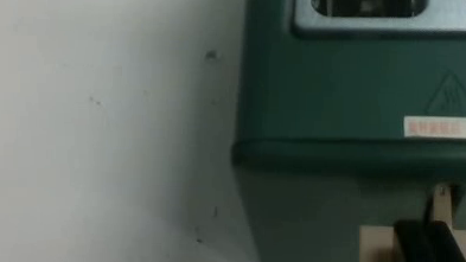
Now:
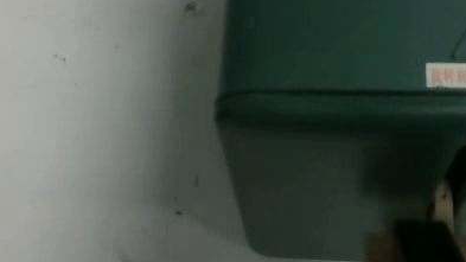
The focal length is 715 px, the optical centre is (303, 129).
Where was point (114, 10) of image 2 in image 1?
[143, 58]
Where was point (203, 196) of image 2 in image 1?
[221, 226]
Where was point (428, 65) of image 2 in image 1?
[406, 118]
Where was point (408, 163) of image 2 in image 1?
[393, 198]
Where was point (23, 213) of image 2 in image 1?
[61, 242]
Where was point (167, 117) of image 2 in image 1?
[190, 155]
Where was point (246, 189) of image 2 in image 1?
[258, 220]
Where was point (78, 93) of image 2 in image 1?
[111, 133]
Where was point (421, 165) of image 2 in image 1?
[404, 200]
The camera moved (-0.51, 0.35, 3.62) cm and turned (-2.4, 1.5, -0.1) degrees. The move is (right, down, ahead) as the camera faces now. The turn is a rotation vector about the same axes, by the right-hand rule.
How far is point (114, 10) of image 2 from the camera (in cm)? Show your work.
Match in image 1: (143, 58)
Lens distortion: small
With the camera's turn undone = (143, 58) rotated by (2.4, -1.5, 0.1) degrees = (123, 27)
Parallax in y = 27 - 10 = 17 px
Pixels from centre = 27 - 129 = -102 px
Depth = (focal length * move down - pixels from centre * move ahead) / parallax = (715 * 0.35 - (-102) * 3.62) / 17 = (250.25 - (-369.24)) / 17 = 619.49 / 17 = 36.4 cm
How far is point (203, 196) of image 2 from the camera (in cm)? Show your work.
Match in image 1: (221, 226)
Lens distortion: small
With the camera's turn undone = (221, 226) rotated by (2.4, -1.5, 0.1) degrees = (202, 196)
Parallax in x = 202 - 203 = -1 px, too small to triangulate
Depth by eye ≈ 32.4 cm
